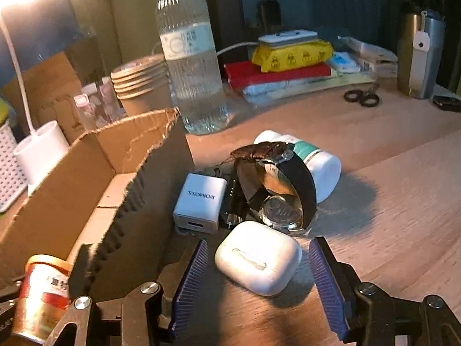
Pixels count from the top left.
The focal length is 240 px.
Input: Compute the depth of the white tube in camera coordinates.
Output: 0.176 meters
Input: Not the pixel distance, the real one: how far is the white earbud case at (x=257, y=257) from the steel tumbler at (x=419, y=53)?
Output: 0.377 meters
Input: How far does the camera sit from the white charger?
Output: 0.179 meters
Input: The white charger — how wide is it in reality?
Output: 0.035 meters
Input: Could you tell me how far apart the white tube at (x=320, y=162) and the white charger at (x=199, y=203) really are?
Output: 0.096 meters
